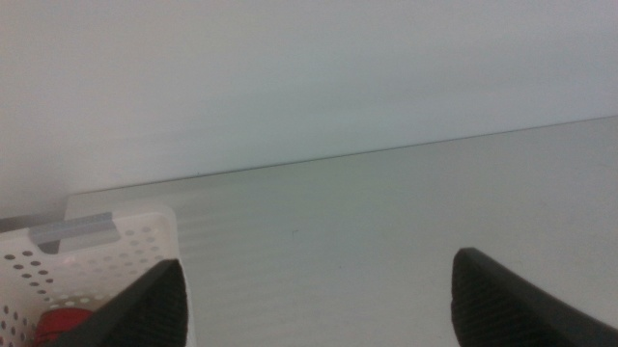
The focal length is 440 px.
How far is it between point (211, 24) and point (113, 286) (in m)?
0.294

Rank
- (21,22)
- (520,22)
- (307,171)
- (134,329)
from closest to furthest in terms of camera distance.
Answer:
(134,329) < (21,22) < (520,22) < (307,171)

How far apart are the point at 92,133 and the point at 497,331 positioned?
21.06 inches

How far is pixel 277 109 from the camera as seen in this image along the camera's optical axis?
0.556 m

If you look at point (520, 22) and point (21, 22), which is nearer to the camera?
point (21, 22)

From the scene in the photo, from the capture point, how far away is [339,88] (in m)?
0.548

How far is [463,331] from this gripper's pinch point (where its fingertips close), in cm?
3.7

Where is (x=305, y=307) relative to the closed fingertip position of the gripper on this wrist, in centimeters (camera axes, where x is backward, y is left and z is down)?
(-37.9, 0.8, 12.2)

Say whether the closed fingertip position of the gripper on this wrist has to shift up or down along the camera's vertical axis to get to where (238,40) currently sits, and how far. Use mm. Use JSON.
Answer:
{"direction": "up", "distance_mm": 174}

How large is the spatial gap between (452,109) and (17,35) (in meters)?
0.522

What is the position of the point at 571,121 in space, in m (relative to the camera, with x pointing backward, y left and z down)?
(-0.689, -0.411, -0.081)

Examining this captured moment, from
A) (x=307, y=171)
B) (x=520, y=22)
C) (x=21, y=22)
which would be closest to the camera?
(x=21, y=22)

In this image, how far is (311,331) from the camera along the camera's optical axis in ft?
1.573

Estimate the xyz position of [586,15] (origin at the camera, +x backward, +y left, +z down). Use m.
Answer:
(-0.532, -0.337, -0.192)

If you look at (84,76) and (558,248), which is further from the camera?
(558,248)

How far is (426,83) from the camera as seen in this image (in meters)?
0.569

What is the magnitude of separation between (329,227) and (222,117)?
0.199 meters

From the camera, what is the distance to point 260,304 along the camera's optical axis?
503 mm

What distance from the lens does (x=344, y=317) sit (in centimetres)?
49.1

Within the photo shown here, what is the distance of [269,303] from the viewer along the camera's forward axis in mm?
504

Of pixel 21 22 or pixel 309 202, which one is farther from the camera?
pixel 309 202

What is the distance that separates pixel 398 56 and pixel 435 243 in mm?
238

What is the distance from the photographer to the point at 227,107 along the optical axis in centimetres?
53.8

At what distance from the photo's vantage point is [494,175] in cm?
62.9

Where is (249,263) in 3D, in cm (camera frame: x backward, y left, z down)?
(-53.9, 7.3, 11.1)

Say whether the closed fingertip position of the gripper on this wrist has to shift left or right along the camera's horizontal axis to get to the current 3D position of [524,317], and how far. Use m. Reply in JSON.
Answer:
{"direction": "right", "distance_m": 0.037}

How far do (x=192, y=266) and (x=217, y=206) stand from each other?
0.094m
